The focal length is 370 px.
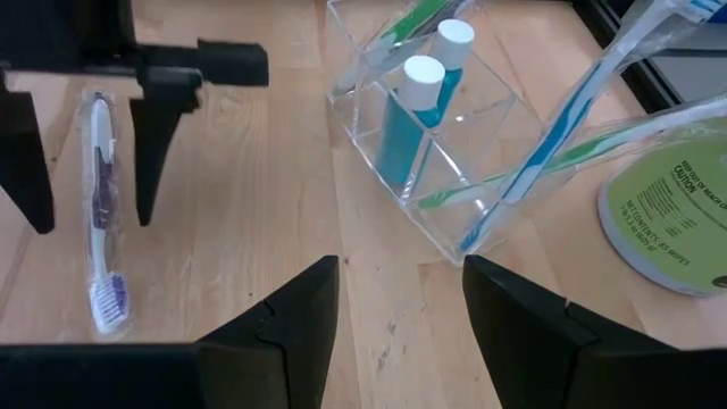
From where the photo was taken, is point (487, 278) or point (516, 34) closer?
point (487, 278)

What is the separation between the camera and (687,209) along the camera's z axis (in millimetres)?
206

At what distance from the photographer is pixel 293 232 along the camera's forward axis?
0.240 metres

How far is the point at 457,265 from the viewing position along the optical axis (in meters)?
0.241

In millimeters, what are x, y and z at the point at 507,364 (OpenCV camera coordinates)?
(31, 35, 80)

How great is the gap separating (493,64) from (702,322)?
0.263 metres

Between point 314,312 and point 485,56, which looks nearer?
point 314,312

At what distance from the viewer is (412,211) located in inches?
10.17

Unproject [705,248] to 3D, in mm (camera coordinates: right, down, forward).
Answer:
(196, 24, 209)

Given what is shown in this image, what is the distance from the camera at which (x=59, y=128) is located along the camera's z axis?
26.1cm

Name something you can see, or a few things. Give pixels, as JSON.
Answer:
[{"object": "cup", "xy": [456, 170]}]

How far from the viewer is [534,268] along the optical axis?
24.6 centimetres

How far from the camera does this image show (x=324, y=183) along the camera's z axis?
262 millimetres

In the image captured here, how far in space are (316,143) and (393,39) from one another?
0.304 ft

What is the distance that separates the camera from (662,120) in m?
0.165

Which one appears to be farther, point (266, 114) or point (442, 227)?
point (266, 114)

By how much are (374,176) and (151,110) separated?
14.7cm
